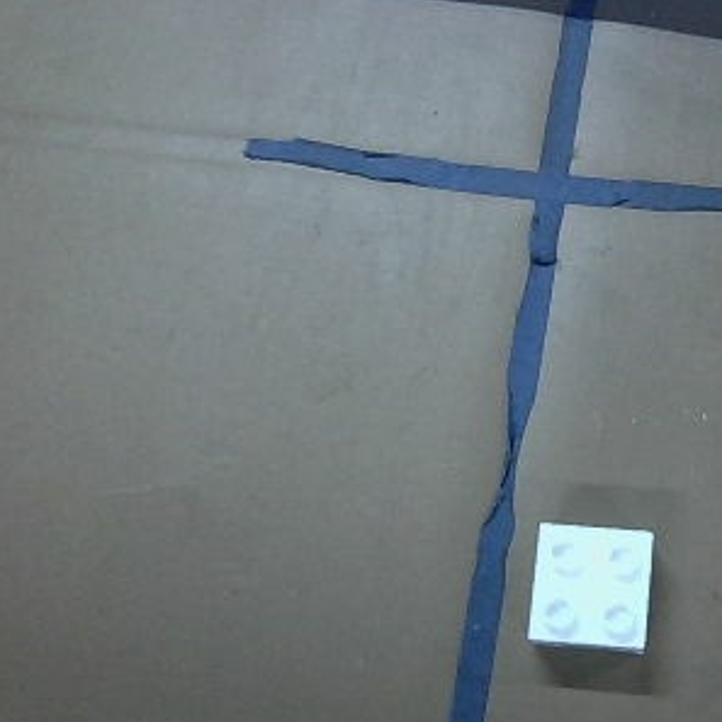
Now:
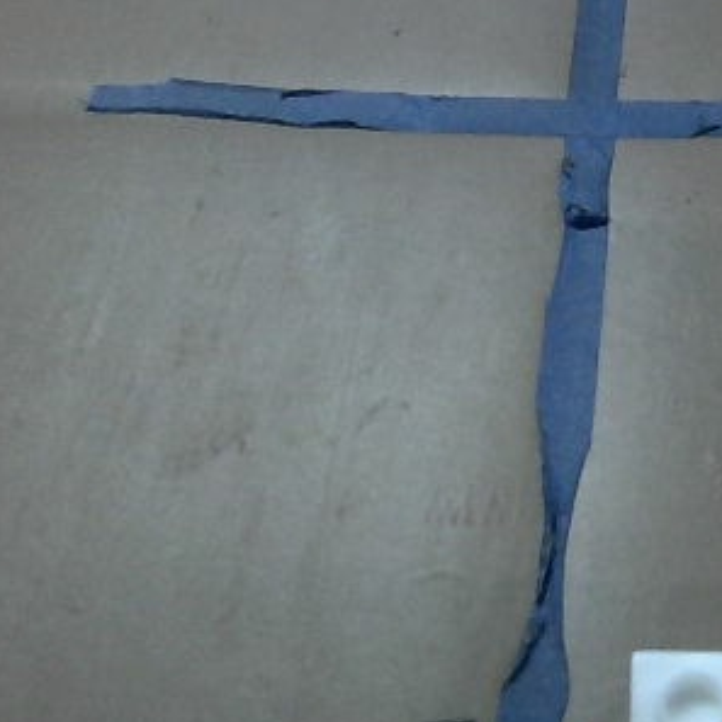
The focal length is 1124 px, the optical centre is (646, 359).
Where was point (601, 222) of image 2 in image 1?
[552, 261]
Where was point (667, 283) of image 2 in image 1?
[585, 305]
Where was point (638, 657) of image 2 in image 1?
[543, 525]
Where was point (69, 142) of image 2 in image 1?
[236, 179]
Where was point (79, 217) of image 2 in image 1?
[247, 234]
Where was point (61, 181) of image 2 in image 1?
[234, 207]
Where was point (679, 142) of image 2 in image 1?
[602, 209]
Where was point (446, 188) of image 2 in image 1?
[462, 231]
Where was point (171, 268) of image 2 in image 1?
[303, 273]
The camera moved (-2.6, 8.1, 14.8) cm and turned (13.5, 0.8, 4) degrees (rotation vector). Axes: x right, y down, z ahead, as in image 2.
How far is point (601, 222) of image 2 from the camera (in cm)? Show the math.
In image 1: (552, 261)
Lens distortion: small
With the camera's turn undone = (552, 261) rotated by (-13.5, -0.8, -4) degrees = (538, 535)
Shift in y = 535 - 222 = 313 px
Pixels from centre = 535 - 359 = 176 px
Depth = (focal length * move down - pixels from centre * move ahead) / shift = (1124 * 8.1 - 176 * 14.8) / 313 = (9104.4 - 2604.8) / 313 = 6499.6 / 313 = 20.8 cm
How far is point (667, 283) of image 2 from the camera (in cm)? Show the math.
In image 1: (585, 305)
Lens distortion: small
With the camera's turn undone = (585, 305) rotated by (-13.5, -0.8, -4) degrees = (574, 577)
Shift in y = 577 - 283 = 294 px
Pixels from centre = 577 - 359 = 218 px
Depth = (focal length * move down - pixels from centre * move ahead) / shift = (1124 * 8.1 - 218 * 14.8) / 294 = (9104.4 - 3226.4) / 294 = 5878 / 294 = 20.0 cm
